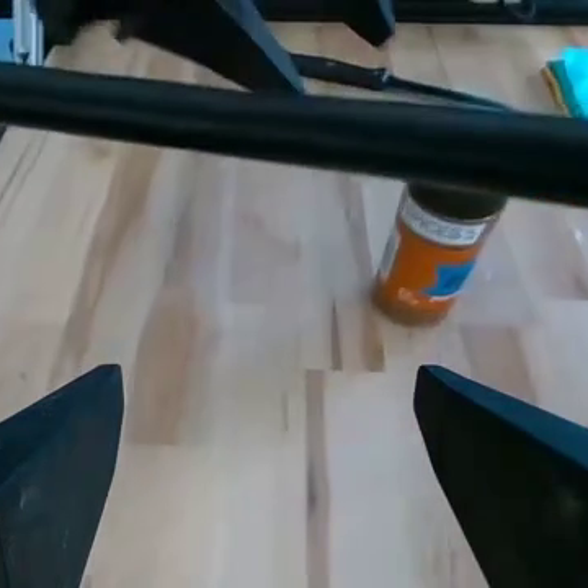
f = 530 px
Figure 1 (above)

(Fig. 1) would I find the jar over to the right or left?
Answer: Right
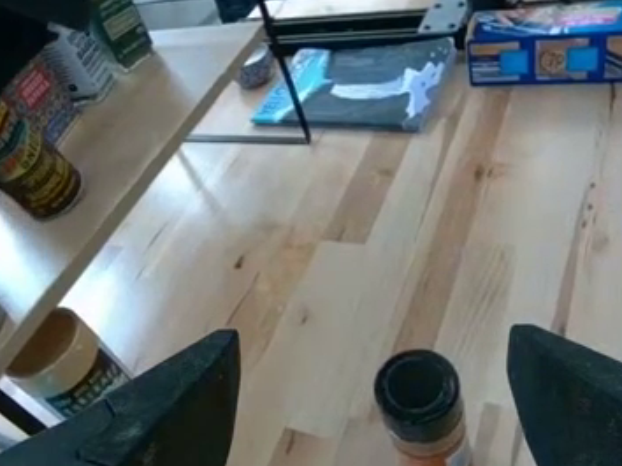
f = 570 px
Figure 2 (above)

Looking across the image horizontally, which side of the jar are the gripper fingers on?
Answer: Right
